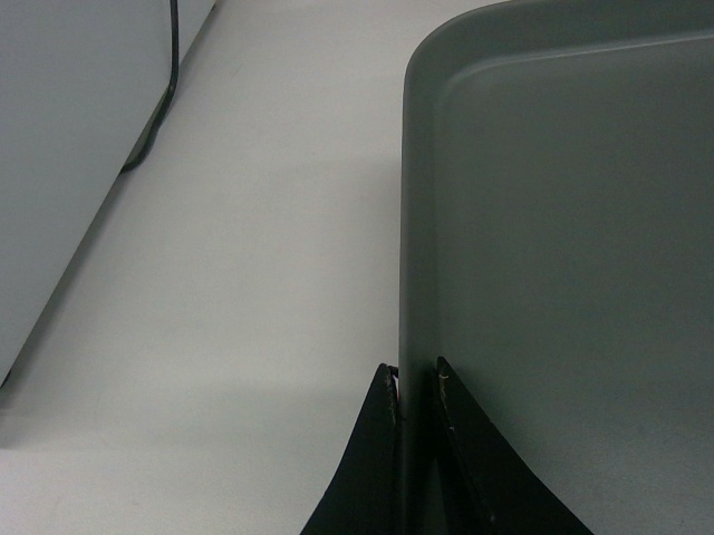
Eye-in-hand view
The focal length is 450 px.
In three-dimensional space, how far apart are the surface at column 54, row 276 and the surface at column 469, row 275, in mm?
198 millimeters.
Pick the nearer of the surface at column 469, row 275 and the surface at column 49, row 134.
The surface at column 469, row 275.
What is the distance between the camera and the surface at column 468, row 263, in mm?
121 millimeters.
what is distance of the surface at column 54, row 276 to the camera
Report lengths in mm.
213 millimeters.
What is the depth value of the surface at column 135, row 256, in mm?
248 millimeters.
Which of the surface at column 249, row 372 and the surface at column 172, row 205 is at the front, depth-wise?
The surface at column 249, row 372.
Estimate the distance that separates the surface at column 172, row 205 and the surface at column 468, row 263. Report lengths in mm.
204 millimeters.
